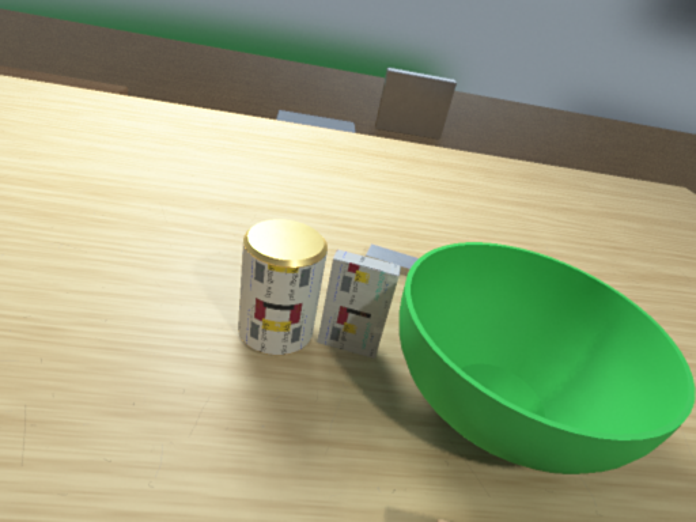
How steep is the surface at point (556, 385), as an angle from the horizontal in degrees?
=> roughly 31°
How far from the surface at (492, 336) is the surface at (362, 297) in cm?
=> roughly 16.2cm
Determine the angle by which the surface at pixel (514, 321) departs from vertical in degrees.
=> roughly 43°
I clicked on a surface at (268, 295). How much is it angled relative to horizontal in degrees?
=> roughly 90°
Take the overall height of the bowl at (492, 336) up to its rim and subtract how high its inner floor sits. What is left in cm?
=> roughly 10.2cm
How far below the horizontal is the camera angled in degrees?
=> roughly 33°
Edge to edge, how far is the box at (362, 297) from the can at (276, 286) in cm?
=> roughly 0.6cm
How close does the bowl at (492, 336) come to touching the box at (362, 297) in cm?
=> roughly 0.7cm
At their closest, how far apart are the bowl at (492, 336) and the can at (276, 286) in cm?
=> roughly 7.2cm
